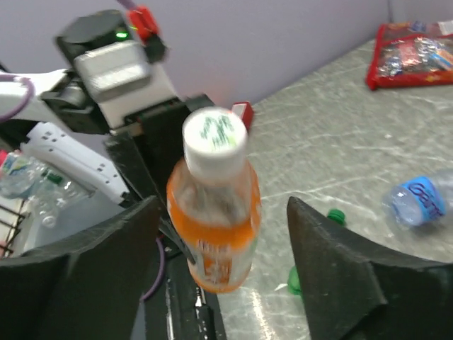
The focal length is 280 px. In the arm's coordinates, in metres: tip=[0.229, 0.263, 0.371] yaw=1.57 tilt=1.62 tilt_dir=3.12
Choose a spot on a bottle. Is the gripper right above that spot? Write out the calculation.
Bottle: pixel (216, 212)
Spot straight below the gripper: (221, 202)
Error right in the picture ~ -0.005 m
Error up in the picture ~ -0.002 m
Picture right, in the arm's axes = (cos(yaw), sin(yaw)) = (cos(1.57), sin(1.57)) = (0.001, 1.000)
Picture up, in the arm's axes = (-sin(yaw), cos(yaw)) = (-1.000, 0.001)
Move = error right * picture right + error up * picture up = -0.005 * (0.001, 1.000) + (-0.002) * (-1.000, 0.001) = (0.002, -0.005) m
New position = tip + move = (0.229, 0.263) + (0.002, -0.005) = (0.231, 0.258) m
Distance to move = sqrt(0.002**2 + (-0.005)**2) = 0.005 m
Lined up (within 0.02 m)? 0.005 < 0.02, so yes
